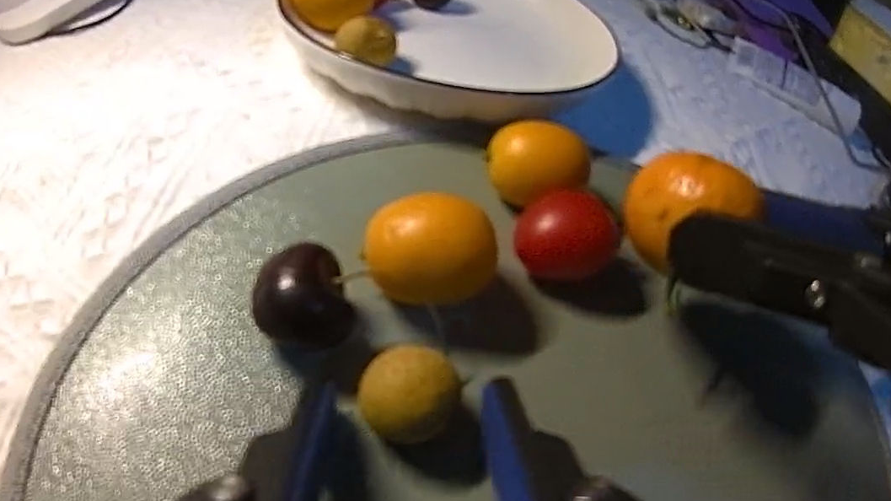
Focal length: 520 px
Width of the dark cherry at (299, 304) please. 0.024 m
Estimate the distance from the camera to the dark cherry at (299, 304). 0.125 m
Quick check: how far is the white plate at (515, 45) from the dark cherry at (299, 304)? 0.214 m
